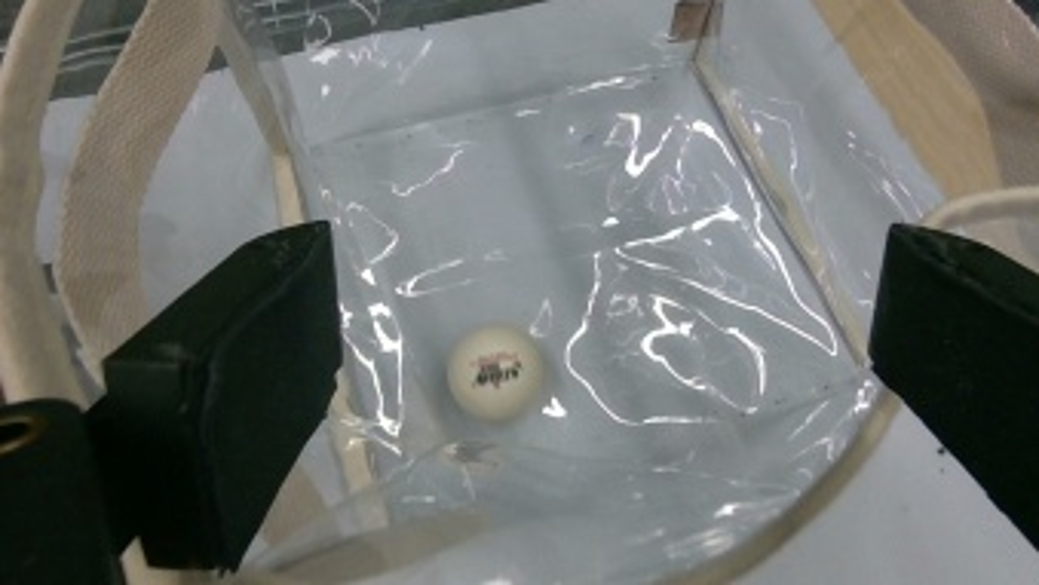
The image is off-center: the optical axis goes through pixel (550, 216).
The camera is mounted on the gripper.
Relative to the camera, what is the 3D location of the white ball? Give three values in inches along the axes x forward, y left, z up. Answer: [11.9, 1.0, -2.6]
